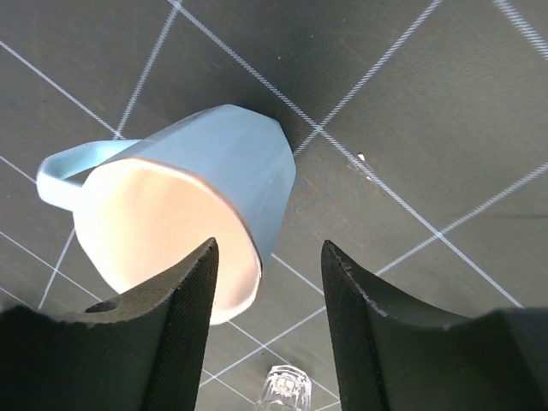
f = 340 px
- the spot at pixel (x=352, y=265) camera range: 0.110m.
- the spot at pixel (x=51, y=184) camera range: 0.150m.
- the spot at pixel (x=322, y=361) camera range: 0.331m.
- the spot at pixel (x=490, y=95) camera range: 0.177m.
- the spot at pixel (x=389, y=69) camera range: 0.183m.
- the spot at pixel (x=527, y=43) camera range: 0.162m.
